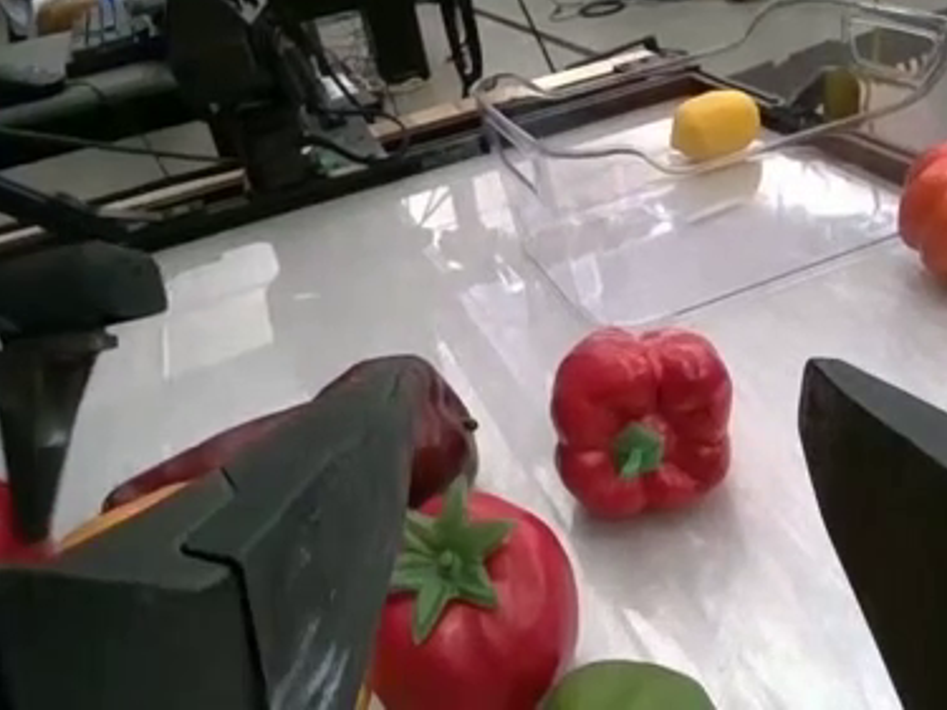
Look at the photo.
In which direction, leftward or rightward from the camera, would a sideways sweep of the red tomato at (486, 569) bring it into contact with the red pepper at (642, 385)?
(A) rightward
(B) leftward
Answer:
A
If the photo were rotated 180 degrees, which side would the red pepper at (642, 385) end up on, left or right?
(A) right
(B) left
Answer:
B
